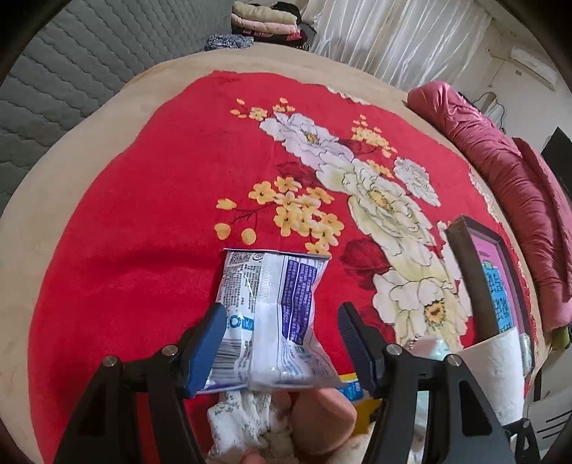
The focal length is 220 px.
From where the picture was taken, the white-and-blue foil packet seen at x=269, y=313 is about 13 centimetres away.
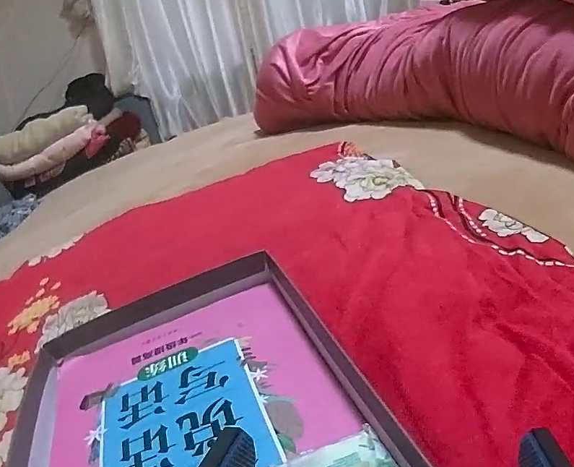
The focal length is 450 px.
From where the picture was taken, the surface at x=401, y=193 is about 49 centimetres away.
